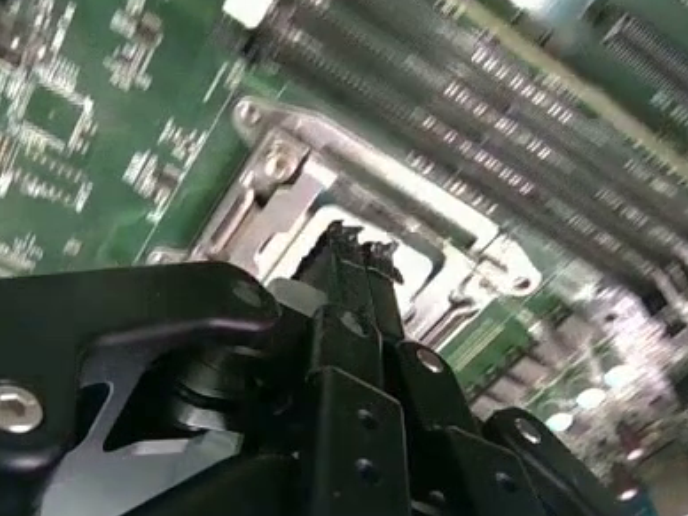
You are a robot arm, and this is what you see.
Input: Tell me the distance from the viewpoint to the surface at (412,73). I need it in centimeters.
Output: around 17.9 cm
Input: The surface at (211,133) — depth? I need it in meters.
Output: around 0.191 m
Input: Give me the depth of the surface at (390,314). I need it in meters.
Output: around 0.140 m
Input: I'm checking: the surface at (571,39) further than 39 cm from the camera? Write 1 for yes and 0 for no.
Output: 0
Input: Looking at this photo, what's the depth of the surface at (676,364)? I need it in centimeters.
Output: around 23.2 cm
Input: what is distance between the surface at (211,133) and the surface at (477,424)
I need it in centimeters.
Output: around 11.2 cm
